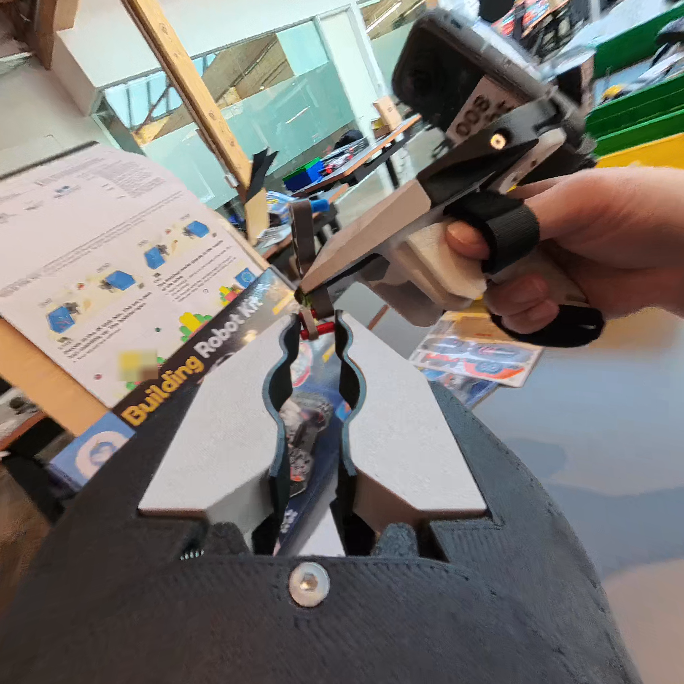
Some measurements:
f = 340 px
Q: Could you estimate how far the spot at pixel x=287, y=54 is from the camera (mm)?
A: Close to 4945 mm.
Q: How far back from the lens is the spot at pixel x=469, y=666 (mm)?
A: I'd estimate 43 mm.
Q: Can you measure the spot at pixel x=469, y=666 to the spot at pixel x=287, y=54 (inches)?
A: About 256.2 in, straight-line.
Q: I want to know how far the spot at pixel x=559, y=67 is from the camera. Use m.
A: 1.068 m, roughly.
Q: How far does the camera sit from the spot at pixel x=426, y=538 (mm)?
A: Roughly 62 mm.
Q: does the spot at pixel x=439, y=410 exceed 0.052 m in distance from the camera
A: yes
